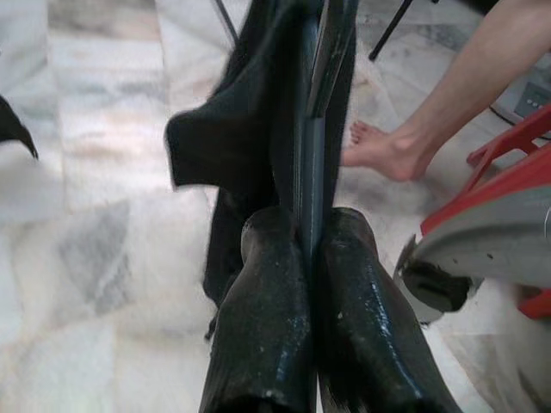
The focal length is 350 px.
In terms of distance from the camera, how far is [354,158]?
757 millimetres

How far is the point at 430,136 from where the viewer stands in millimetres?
700

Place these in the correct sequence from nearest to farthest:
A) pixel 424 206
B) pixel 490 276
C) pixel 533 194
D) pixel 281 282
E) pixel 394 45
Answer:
pixel 281 282
pixel 533 194
pixel 490 276
pixel 424 206
pixel 394 45

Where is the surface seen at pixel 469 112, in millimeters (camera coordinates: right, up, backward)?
(363, 185, -645)

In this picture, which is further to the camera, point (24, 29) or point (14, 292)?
point (24, 29)

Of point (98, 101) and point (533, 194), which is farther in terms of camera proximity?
point (98, 101)

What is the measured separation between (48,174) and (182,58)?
1.611 feet

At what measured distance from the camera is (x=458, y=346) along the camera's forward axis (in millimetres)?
802

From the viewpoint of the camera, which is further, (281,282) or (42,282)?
(42,282)

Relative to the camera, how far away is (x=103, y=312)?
702 millimetres

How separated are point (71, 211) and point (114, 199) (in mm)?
98

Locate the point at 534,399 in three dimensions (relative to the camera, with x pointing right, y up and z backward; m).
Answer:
(0.585, -0.432, -0.786)

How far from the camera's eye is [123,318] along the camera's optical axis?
2.300ft

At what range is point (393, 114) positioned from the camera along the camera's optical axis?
1.012m

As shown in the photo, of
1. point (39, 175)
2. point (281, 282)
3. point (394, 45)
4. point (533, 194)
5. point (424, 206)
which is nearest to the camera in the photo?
point (281, 282)

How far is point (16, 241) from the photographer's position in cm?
74.1

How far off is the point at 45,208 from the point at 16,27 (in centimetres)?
60.3

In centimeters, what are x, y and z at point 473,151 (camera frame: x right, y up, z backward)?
(57.4, 17.2, -100.4)

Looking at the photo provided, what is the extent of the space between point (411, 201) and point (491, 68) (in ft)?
1.343

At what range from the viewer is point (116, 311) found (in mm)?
706

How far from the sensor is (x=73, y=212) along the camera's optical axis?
2.566 ft

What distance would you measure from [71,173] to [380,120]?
838mm

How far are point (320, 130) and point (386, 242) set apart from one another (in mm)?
823
